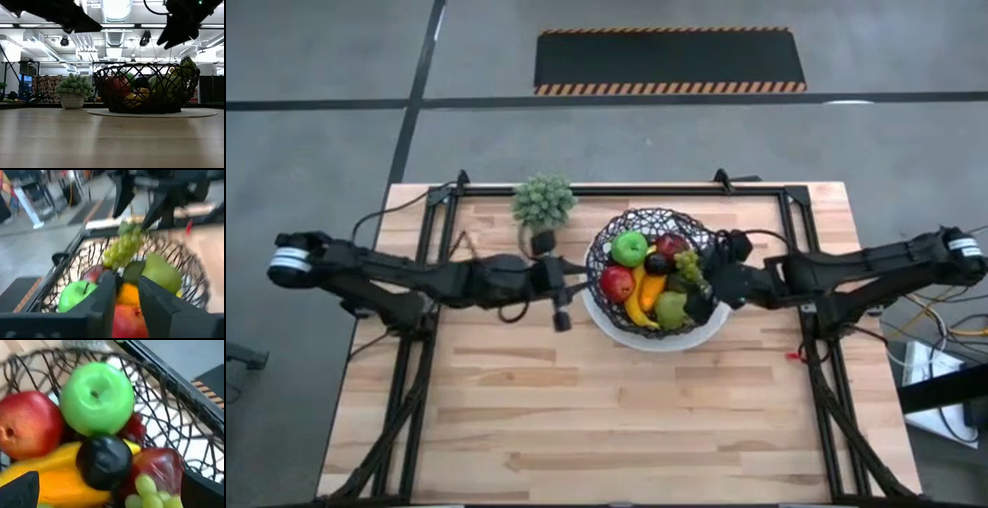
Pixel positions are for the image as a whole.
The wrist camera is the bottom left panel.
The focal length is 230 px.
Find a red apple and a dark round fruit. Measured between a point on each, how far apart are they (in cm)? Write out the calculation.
Red apple: at (27, 424), depth ≈ 23.0 cm
Dark round fruit: at (105, 462), depth ≈ 21.8 cm
Gap across the image ≈ 8.5 cm
Depth gap = 23.0 - 21.8 = 1.2 cm
Distance = sqrt(gap across the image^2 + depth gap^2) = sqrt(8.5^2 + 1.2^2) = 8.6 cm
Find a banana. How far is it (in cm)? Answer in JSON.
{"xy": [48, 482], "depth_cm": 24.0}
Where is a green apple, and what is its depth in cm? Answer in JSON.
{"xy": [96, 396], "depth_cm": 23.8}
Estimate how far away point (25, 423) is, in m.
0.229
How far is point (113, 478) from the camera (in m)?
0.221
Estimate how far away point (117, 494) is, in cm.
24.8
